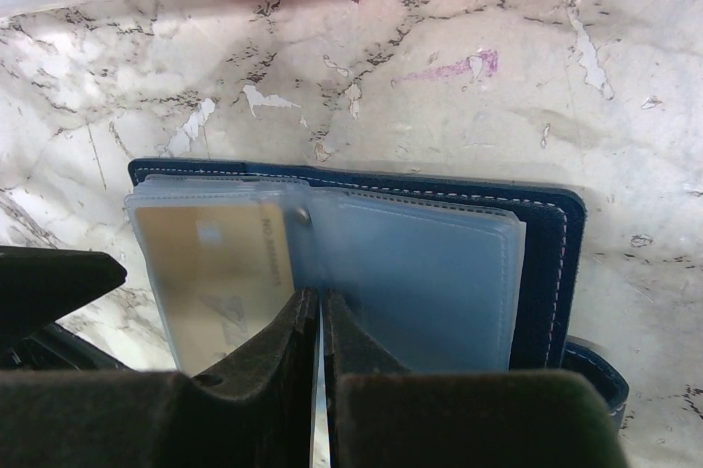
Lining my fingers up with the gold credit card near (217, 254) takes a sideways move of 35 mm left.
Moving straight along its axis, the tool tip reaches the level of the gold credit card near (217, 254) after 10 mm.
